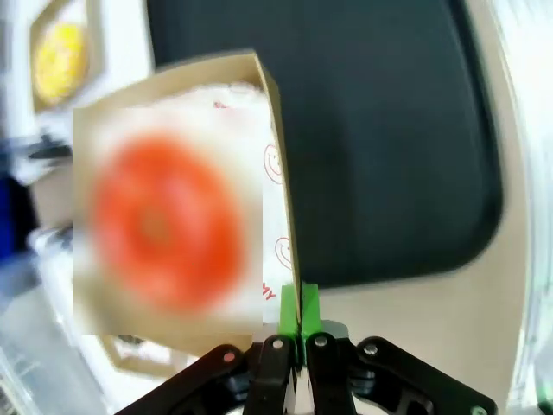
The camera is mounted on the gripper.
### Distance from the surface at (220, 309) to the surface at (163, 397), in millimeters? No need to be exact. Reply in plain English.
Straight-line distance, the surface at (163, 397) to the surface at (220, 309): 72 millimetres.

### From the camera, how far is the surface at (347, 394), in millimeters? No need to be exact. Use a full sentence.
Along the camera's viewing axis, the surface at (347, 394) is 74 millimetres out.

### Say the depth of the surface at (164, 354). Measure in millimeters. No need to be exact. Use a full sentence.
In this image, the depth of the surface at (164, 354) is roughly 341 millimetres.

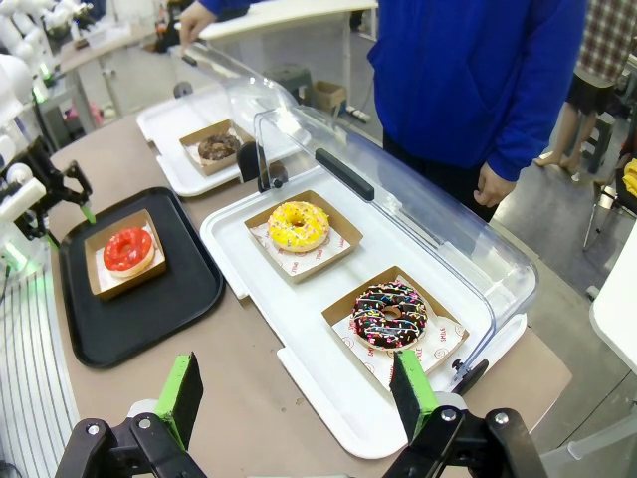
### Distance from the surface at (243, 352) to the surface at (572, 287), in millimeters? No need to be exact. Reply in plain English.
Straight-line distance, the surface at (572, 287) to the surface at (243, 352): 1644 millimetres.

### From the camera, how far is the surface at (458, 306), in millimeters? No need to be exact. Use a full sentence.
Along the camera's viewing axis, the surface at (458, 306) is 472 millimetres out.

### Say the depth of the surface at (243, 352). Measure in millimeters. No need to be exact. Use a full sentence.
In this image, the depth of the surface at (243, 352) is roughly 449 millimetres.

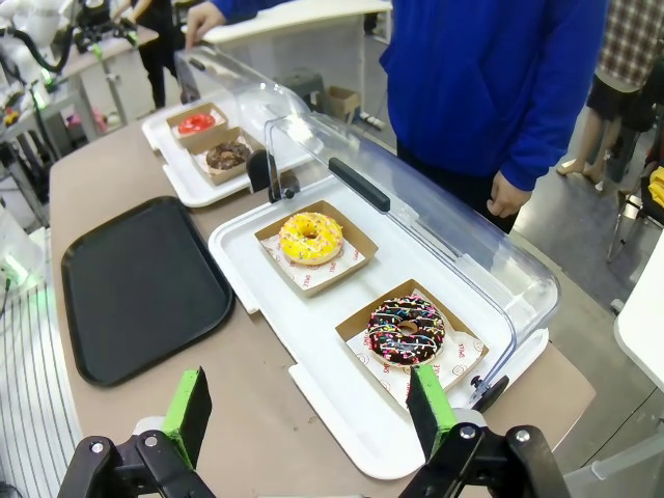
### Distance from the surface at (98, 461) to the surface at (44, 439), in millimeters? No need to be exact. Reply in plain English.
Straight-line distance, the surface at (44, 439) to the surface at (98, 461): 680 millimetres.

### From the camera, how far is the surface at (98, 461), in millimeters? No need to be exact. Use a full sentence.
Along the camera's viewing axis, the surface at (98, 461) is 71 millimetres out.

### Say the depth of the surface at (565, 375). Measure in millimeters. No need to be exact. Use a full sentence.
In this image, the depth of the surface at (565, 375) is roughly 412 millimetres.

